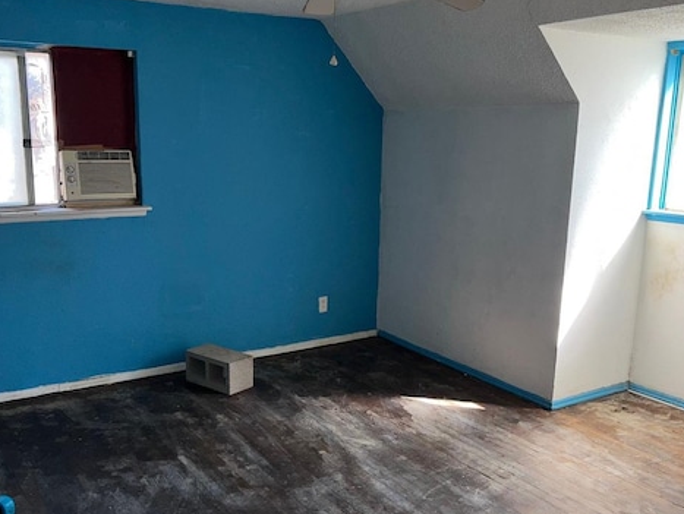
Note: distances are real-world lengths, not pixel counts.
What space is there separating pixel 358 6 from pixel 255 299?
1.87 meters

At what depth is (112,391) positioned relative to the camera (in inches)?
148

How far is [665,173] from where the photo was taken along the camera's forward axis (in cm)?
382

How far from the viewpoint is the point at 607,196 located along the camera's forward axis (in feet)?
12.0

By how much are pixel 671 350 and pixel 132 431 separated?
293 cm

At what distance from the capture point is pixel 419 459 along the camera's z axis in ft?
10.2

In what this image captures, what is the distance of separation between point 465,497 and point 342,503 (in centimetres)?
51

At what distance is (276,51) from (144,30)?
32.2 inches

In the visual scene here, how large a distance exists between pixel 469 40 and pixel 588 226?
3.80 feet

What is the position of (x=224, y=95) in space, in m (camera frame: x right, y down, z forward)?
(-0.70, -0.96, 3.99)

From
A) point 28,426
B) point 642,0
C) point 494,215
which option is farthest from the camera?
point 494,215

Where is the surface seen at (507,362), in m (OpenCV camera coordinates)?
(0.96, 0.61, 3.94)

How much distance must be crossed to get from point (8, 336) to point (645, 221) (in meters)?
3.55

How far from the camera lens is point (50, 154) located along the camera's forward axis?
363 centimetres

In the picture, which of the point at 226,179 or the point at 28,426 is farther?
the point at 226,179

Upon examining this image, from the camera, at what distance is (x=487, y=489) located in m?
2.86

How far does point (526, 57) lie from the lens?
336 cm

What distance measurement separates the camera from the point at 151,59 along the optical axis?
3.72 meters

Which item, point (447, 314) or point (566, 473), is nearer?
point (566, 473)

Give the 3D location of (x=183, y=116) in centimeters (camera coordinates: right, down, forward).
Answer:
(-91, -81, 387)

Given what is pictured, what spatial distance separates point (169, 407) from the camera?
357 cm

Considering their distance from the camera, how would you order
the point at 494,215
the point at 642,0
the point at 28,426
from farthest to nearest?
1. the point at 494,215
2. the point at 28,426
3. the point at 642,0

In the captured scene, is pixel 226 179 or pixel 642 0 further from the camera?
pixel 226 179
